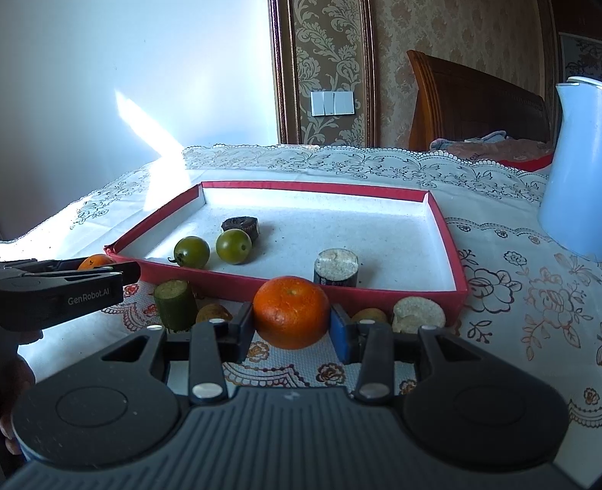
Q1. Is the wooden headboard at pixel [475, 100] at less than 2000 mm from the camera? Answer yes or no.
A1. yes

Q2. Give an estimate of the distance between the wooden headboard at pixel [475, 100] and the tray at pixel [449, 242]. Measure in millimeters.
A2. I'd say 1409 mm.

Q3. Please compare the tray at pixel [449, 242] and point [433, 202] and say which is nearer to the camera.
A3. I'd say the tray at pixel [449, 242].

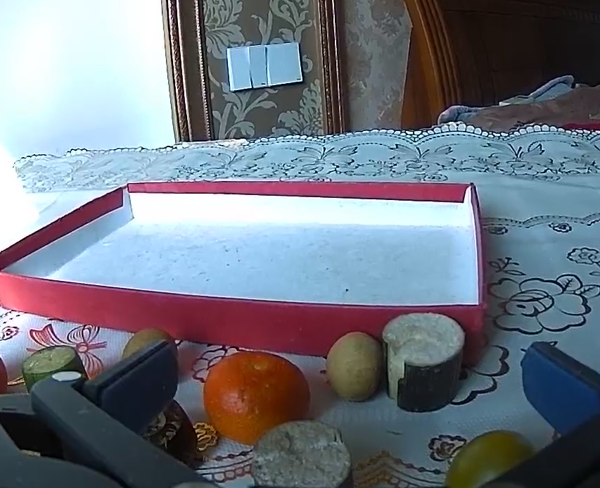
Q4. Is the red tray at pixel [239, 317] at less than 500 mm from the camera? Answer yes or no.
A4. yes

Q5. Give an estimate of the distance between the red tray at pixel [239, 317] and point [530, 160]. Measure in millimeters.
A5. I'd say 457 mm.

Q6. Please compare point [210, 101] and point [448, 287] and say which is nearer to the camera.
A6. I'd say point [448, 287].

